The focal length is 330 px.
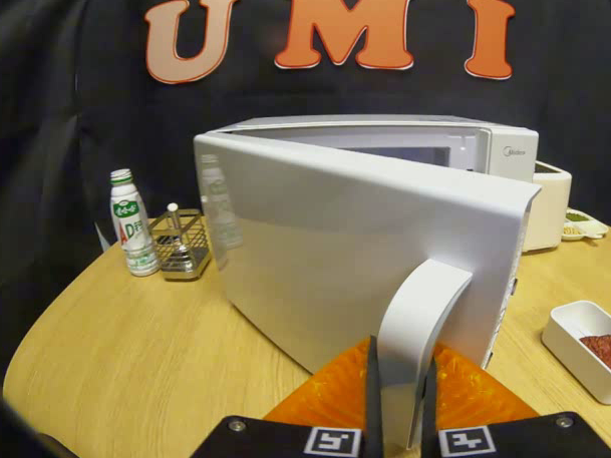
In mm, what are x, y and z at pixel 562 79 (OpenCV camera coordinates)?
(721, -511, 645)

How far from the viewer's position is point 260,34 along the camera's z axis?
677 mm

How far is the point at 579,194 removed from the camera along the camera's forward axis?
77.4cm

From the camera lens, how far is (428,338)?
103mm

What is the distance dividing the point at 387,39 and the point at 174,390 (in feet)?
2.889

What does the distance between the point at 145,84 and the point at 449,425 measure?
0.998m

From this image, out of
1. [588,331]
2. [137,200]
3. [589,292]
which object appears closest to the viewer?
[588,331]

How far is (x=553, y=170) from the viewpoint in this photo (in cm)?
43.4

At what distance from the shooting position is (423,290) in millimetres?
111

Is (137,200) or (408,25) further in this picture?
(408,25)

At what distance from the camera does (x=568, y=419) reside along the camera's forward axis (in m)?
0.052

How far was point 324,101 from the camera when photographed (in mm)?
747

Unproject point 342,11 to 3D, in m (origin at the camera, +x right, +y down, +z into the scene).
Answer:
(0.048, -0.605, 0.636)

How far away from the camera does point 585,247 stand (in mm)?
459

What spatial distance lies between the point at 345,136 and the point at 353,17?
58.1cm

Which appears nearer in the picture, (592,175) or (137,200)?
(137,200)

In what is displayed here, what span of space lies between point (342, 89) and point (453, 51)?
318 mm
